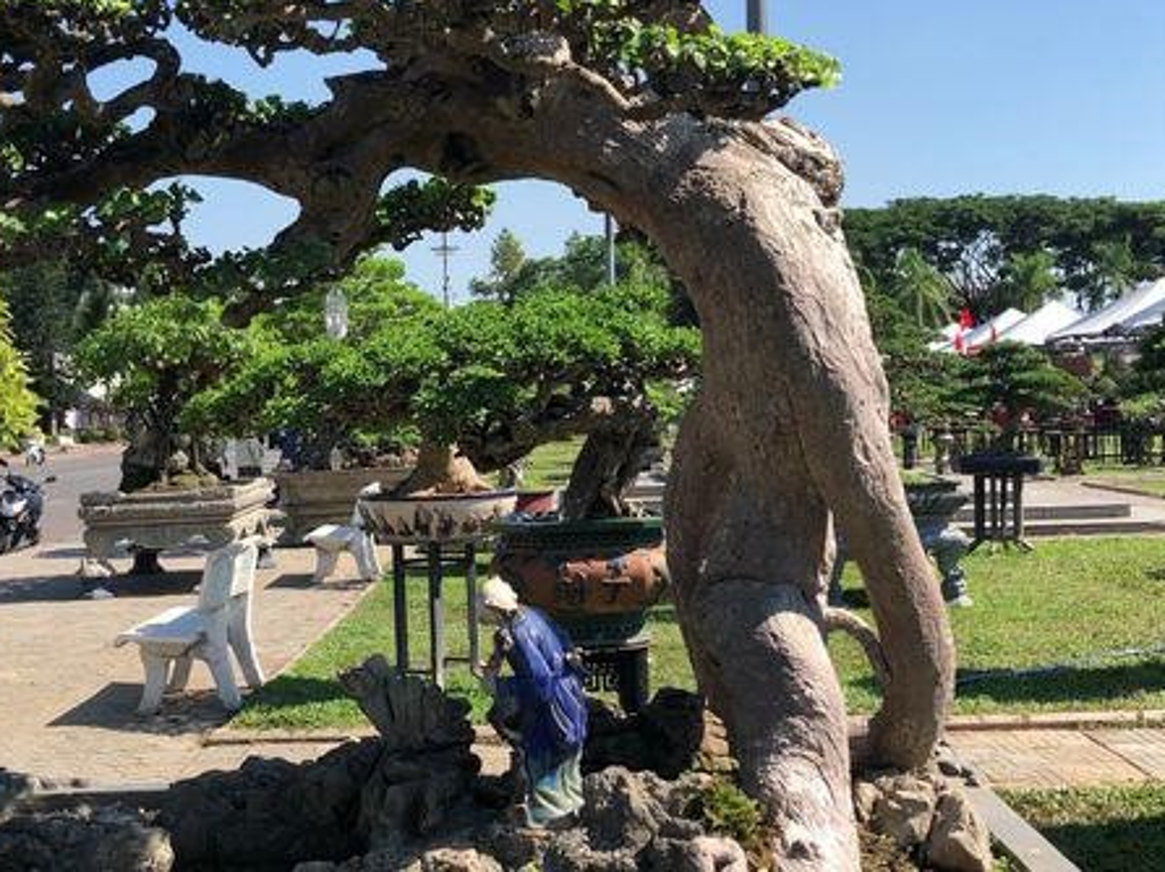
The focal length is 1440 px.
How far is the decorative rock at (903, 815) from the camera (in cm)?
477.7
